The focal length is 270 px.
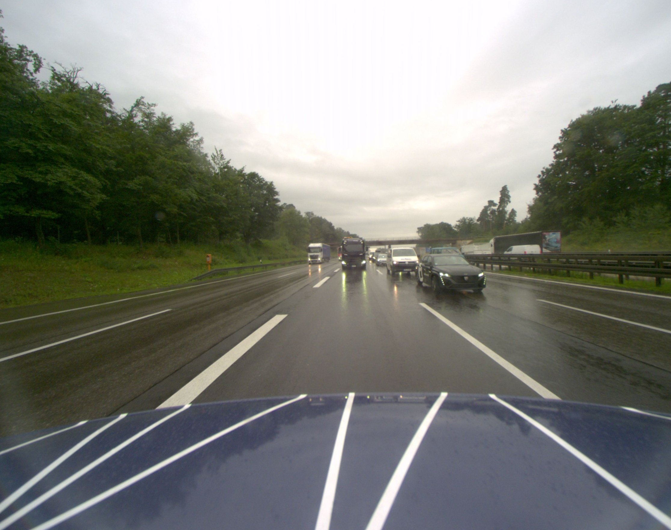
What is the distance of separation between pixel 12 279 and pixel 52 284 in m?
1.23

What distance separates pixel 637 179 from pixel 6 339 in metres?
70.4

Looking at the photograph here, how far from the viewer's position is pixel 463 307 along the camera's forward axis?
25.4 feet

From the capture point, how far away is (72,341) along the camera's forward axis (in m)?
6.35

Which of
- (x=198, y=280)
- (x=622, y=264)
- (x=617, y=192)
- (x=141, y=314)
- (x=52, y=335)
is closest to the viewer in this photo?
(x=52, y=335)

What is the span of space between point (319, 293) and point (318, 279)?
678 centimetres

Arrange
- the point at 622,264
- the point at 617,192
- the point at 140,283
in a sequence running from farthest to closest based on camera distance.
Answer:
1. the point at 617,192
2. the point at 140,283
3. the point at 622,264

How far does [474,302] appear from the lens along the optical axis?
28.1 feet

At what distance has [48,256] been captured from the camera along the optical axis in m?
15.7

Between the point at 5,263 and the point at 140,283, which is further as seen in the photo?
the point at 140,283

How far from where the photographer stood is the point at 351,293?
11.5 m

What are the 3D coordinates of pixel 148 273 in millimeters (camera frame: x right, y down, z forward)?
(-12956, 558, 19929)

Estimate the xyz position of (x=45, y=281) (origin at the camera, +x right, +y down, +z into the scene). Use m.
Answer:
(-13.46, 0.75, 13.68)

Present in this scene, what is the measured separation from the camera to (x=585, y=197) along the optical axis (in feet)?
151

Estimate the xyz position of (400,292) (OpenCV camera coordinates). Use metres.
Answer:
(4.47, 1.87, 18.51)

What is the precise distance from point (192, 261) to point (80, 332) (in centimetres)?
2160

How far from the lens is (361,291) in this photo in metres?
11.9

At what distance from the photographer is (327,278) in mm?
18571

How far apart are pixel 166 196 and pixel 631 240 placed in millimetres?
56103

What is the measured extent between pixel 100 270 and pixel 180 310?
11.8m

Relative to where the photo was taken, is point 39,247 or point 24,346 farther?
point 39,247

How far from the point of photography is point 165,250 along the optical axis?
25.3m

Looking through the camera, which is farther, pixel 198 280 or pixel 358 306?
pixel 198 280
